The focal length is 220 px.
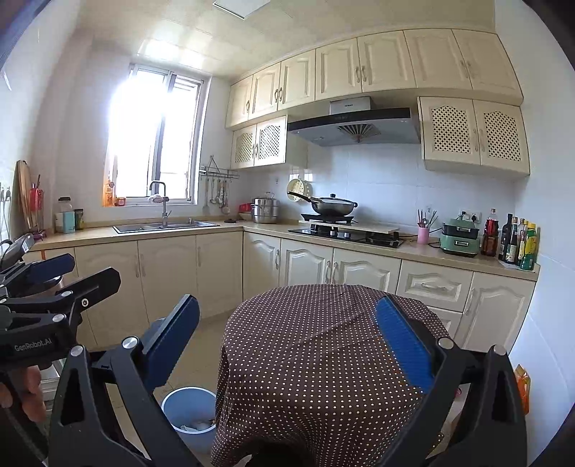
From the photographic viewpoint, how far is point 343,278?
4.118 ft

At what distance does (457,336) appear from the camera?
81.4 centimetres

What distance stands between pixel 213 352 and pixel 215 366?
0.15m

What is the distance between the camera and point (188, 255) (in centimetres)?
142.0

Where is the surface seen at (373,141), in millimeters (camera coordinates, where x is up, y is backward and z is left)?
(723, -1530, -677)

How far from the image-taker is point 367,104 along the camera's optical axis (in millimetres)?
1226

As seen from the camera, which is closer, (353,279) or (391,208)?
(353,279)

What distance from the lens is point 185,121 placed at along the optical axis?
1909 mm

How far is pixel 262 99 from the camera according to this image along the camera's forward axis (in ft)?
5.78

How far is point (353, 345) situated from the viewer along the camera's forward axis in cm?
41.4

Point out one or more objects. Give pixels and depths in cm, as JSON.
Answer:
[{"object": "bin", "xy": [189, 413], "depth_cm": 65.5}]

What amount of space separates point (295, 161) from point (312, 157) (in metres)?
0.19

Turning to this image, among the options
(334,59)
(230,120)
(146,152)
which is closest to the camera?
(334,59)

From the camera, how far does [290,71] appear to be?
1.53 metres

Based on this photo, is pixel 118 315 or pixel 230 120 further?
pixel 230 120

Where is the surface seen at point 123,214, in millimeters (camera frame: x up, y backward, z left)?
(158, -1463, 1342)

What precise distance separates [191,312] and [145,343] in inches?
1.33

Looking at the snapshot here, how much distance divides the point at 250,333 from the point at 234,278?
4.512ft
